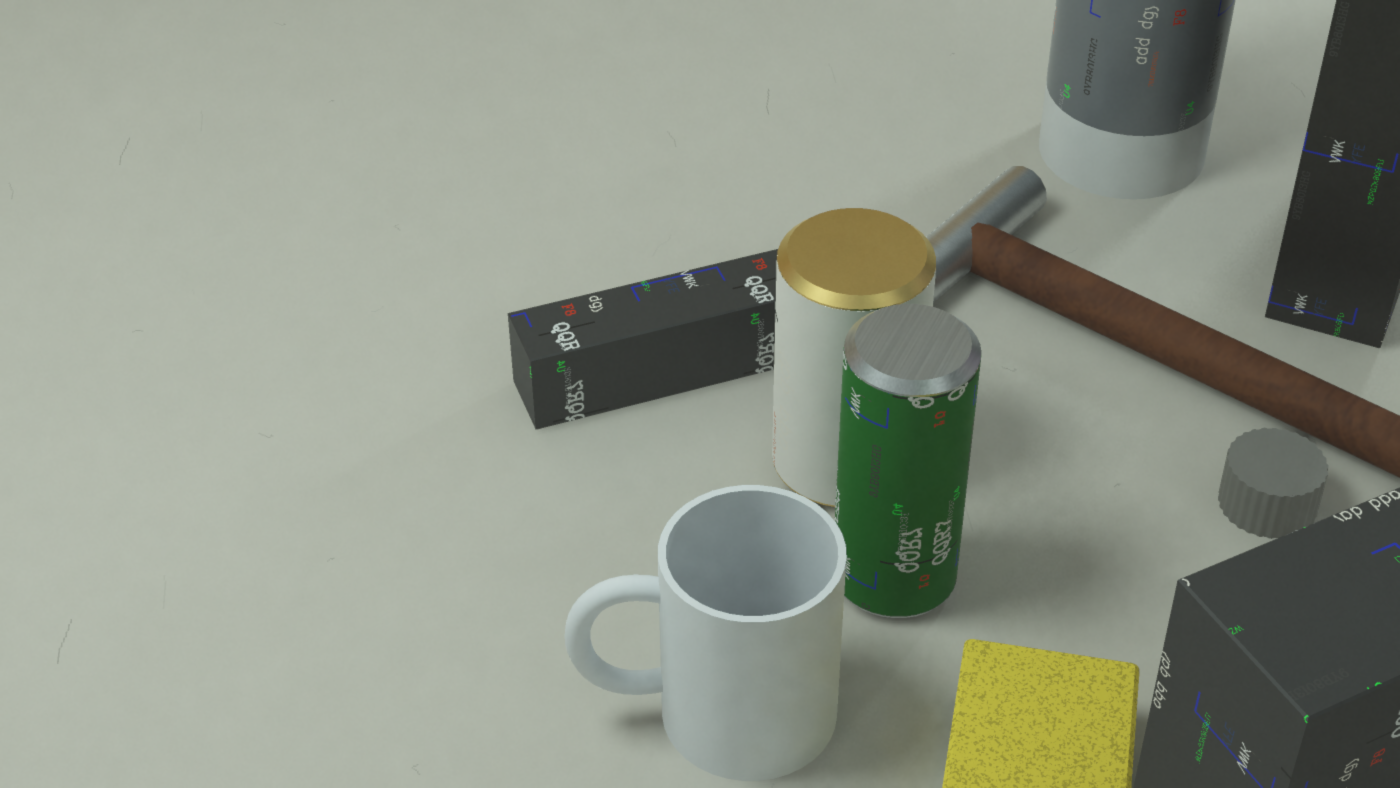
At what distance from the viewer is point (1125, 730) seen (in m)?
0.812

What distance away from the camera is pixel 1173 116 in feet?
3.540

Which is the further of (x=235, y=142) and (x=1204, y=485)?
(x=235, y=142)

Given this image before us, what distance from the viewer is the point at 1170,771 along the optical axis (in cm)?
67.3

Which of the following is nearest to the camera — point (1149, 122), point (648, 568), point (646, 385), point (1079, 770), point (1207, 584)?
point (1207, 584)

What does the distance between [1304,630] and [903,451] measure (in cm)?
23.8

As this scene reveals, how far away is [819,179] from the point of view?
1.126 meters

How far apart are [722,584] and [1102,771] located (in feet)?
0.544

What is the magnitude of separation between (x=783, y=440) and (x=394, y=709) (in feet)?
0.675

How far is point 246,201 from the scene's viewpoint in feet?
3.656

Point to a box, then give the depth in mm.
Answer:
(645,340), 972 mm

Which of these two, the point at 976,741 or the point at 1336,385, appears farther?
the point at 1336,385

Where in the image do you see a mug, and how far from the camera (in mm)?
[732,664], 791 mm

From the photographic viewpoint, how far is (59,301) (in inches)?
41.55

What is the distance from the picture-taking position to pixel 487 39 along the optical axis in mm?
1226

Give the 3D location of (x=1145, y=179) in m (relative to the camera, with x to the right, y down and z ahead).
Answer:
(0.229, -0.110, 1.103)

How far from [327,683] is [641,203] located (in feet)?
1.127

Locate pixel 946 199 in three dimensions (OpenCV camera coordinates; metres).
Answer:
(0.128, -0.101, 1.112)

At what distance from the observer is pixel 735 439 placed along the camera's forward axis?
3.215 ft
